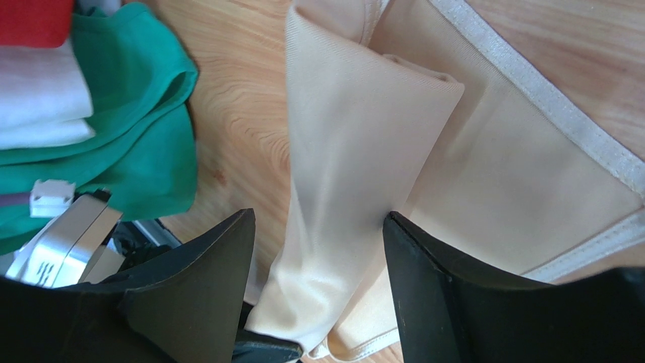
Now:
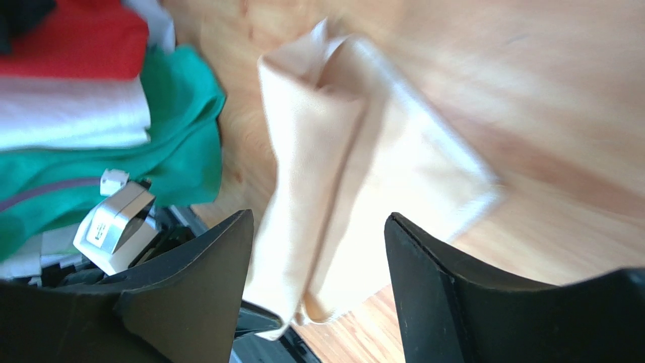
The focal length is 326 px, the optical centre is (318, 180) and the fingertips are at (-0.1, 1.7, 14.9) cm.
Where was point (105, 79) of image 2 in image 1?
[13, 46]
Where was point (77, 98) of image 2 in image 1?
out of view
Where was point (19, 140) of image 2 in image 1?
out of view
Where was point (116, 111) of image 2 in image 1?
[37, 93]
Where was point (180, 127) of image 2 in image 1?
[137, 115]
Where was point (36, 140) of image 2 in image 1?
out of view
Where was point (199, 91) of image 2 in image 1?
[161, 65]
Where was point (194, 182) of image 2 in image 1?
[162, 188]
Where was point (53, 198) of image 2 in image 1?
out of view
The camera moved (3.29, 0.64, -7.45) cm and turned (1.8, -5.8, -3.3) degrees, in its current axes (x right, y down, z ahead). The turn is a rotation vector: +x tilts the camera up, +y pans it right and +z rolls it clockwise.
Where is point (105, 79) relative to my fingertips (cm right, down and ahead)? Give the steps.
Match in image 1: (13, 46)
Lens distortion: small
Without the rotation = (13, 46) rotated by (-1.8, 5.8, 3.3) degrees = (80, 53)
Shift in y = 53 - 79 = -26 px
Pixels from centre = 53 - 180 = -127 px
Depth = (focal length * move down - pixels from centre * move ahead) / shift = (326 * 0.64 - (-127) * (-7.45)) / (-26) = (208.64 - 946.15) / (-26) = -737.51 / (-26) = 28.4 cm
Right of the camera: about -18.9 cm
Down from the camera: about -8.9 cm
Offset = (right, down, depth) - fingertips = (-18.9, -8.9, 28.4) - (-0.1, 1.7, 14.9) = (-18.8, -10.6, 13.5) cm
Between the fingers? no
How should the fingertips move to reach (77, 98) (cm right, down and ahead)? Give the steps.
Match in image 1: out of view, so can't triangulate
Depth: about 27.8 cm
Right of the camera: about -20.8 cm
Down from the camera: about -7.1 cm
Offset = (right, down, depth) - fingertips = (-20.8, -7.1, 27.8) - (-0.1, 1.7, 14.9) = (-20.7, -8.8, 12.9) cm
Between the fingers? no
